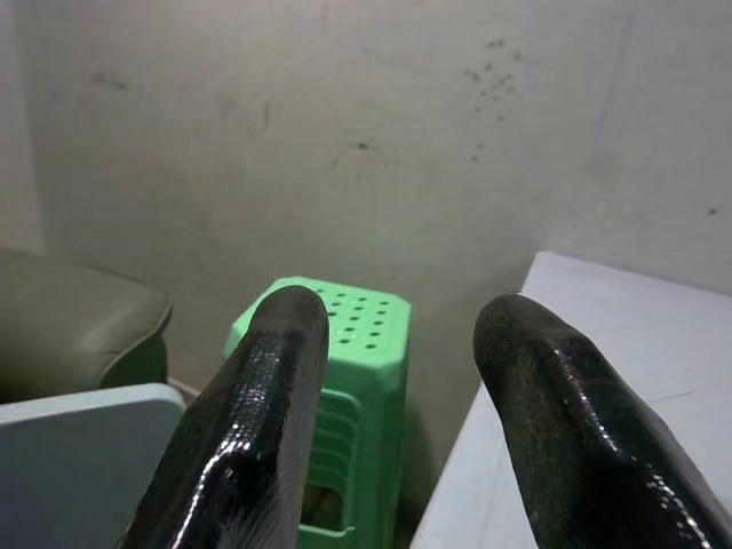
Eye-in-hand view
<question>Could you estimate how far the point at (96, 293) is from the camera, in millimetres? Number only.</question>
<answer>811</answer>
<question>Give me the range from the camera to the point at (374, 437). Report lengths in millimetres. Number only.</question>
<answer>662</answer>
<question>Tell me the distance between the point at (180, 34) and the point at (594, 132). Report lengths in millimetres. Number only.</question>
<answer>836</answer>
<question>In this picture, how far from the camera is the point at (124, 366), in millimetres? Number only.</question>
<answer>728</answer>
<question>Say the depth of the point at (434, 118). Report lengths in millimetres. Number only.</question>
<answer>836</answer>
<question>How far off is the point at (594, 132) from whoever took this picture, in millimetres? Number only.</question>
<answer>772</answer>
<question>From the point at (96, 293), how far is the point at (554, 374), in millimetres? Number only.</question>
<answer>901</answer>
